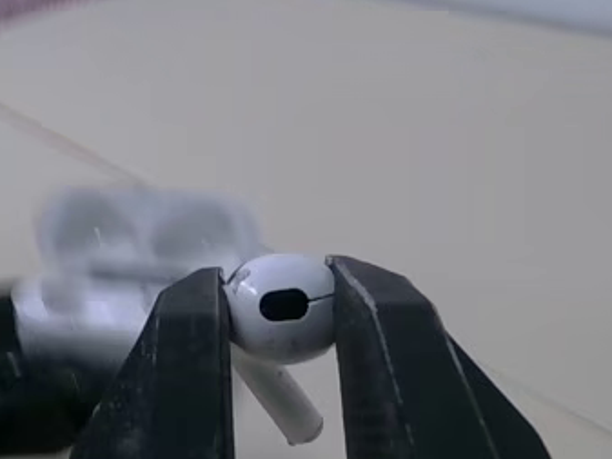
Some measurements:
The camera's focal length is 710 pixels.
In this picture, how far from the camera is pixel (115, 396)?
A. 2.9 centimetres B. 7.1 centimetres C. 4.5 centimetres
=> B. 7.1 centimetres
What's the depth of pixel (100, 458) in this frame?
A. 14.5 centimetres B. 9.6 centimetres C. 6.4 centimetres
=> C. 6.4 centimetres
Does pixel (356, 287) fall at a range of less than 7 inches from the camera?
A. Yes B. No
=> A. Yes
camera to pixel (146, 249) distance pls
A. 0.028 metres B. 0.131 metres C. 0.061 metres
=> B. 0.131 metres
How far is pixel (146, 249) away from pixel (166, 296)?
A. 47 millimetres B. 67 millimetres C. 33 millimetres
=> A. 47 millimetres
